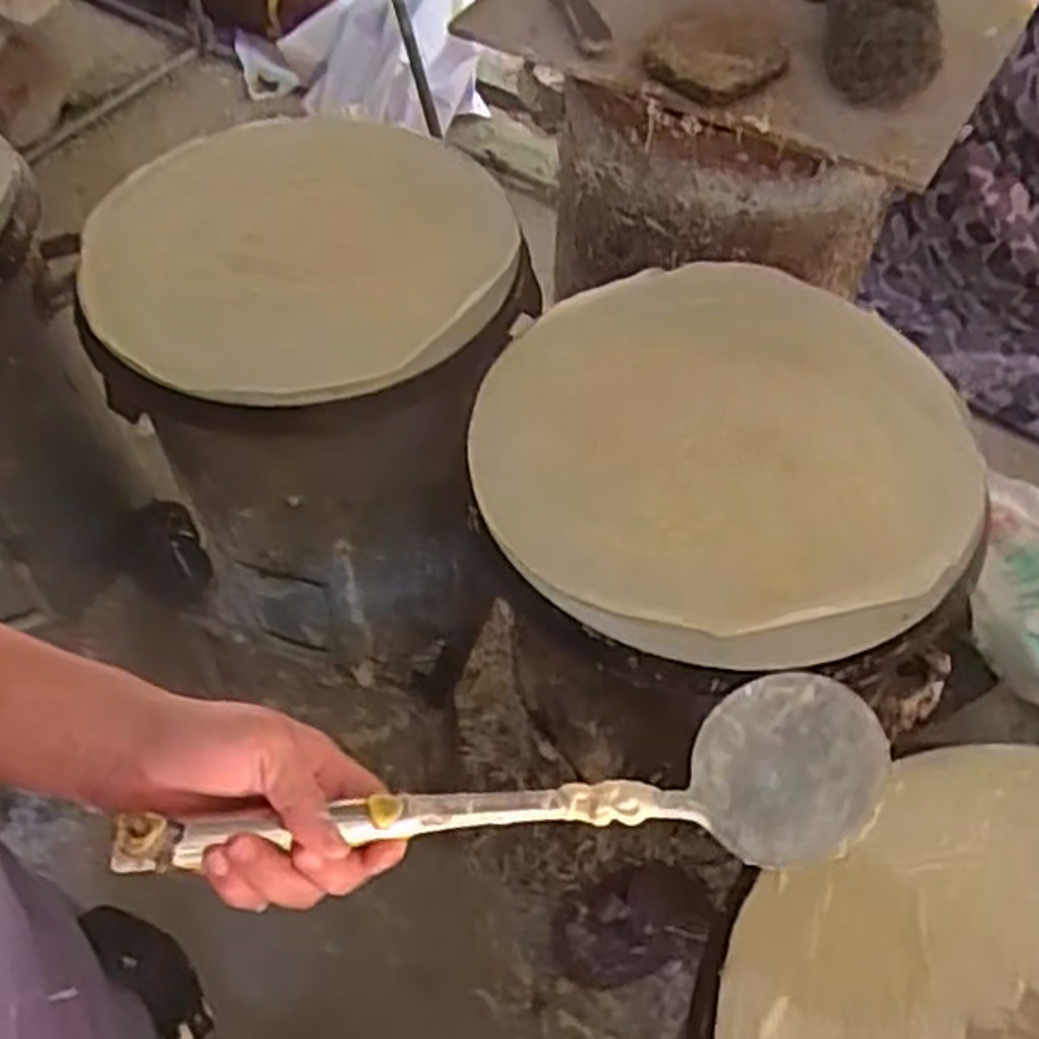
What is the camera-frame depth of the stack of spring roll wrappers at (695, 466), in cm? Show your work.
Opposite edges: (466, 460), (985, 463)
Actual span parallel to the image plane ≈ 40.8 cm
Span in pixels = √((985 − 466)² + (463 − 460)²) = 519 px
Focal length ≈ 1030 px
Distance = focal length × actual span ÷ span in pixels = 1030 × 40.8 ÷ 519 = 81.0 cm
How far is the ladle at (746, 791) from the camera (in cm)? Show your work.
Opposite edges: (114, 820), (880, 805)
Actual span parallel to the image plane ≈ 34.6 cm
Span in pixels = √((880 − 114)² + (820 − 805)²) = 766 px
Distance = focal length × actual span ÷ span in pixels = 1030 × 34.6 ÷ 766 = 46.5 cm
